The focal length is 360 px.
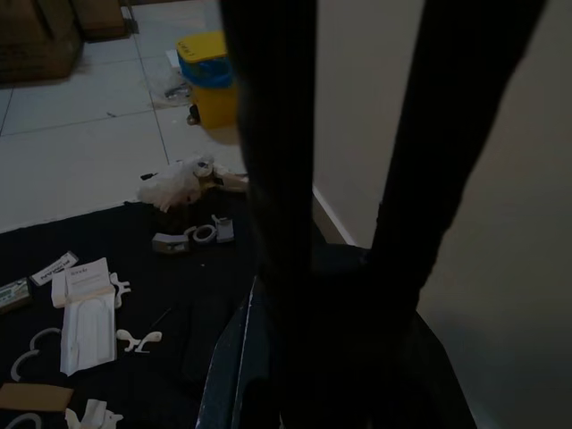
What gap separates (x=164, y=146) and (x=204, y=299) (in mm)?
605

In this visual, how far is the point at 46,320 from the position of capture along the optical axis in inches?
28.74

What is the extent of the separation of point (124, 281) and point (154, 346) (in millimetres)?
177

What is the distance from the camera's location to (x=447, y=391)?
0.225 feet

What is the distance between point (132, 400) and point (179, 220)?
0.403m

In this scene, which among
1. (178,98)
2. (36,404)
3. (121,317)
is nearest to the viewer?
(36,404)

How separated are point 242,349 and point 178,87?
4.776 ft

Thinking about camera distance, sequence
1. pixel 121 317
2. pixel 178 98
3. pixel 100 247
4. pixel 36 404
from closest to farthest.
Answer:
pixel 36 404, pixel 121 317, pixel 100 247, pixel 178 98

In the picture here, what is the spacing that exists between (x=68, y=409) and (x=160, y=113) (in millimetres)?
970

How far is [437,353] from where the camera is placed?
0.076 m

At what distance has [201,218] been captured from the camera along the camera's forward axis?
0.924 meters

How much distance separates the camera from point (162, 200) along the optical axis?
880mm

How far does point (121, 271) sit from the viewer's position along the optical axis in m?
0.815

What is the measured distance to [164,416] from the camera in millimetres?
599

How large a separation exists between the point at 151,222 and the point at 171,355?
0.356m

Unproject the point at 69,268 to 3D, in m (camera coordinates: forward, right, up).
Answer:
(0.808, -0.486, -0.131)

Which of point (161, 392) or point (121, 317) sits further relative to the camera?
point (121, 317)

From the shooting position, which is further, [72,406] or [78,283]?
[78,283]

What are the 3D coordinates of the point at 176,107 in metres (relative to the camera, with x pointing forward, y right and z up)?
(1.328, -0.407, 0.368)

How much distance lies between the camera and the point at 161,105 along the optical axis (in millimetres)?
1337

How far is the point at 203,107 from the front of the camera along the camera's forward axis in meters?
1.191

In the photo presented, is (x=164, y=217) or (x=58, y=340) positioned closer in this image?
(x=58, y=340)

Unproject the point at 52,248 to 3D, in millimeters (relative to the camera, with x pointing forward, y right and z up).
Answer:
(859, -557, -93)
